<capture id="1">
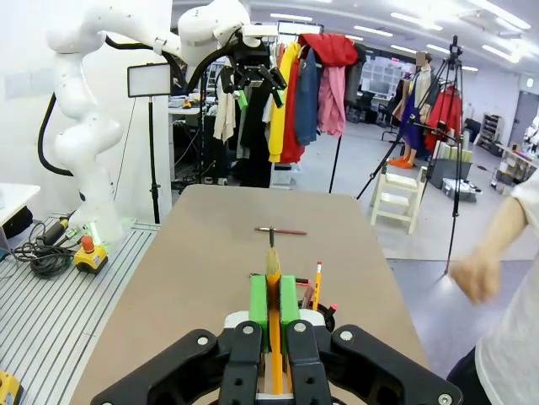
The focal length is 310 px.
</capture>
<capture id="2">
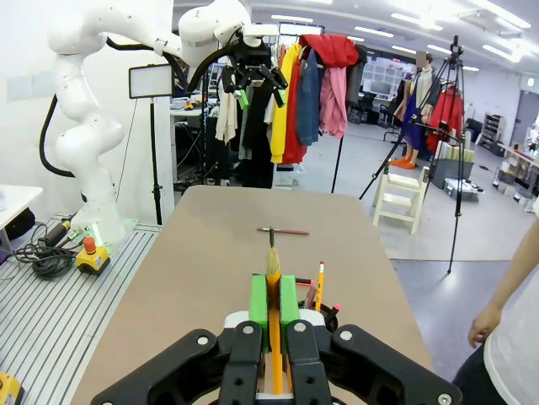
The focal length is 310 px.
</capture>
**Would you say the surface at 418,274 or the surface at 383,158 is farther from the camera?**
surface at 383,158

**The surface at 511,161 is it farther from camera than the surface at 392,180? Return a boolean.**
True

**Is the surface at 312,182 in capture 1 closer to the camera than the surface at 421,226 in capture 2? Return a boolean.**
False

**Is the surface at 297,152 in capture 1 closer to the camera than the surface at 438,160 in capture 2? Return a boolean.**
True

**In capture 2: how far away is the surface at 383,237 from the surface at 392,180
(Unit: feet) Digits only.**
1.7

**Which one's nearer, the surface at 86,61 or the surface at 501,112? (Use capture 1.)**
surface at 86,61

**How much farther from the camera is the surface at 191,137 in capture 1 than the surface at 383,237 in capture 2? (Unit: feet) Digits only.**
2.8

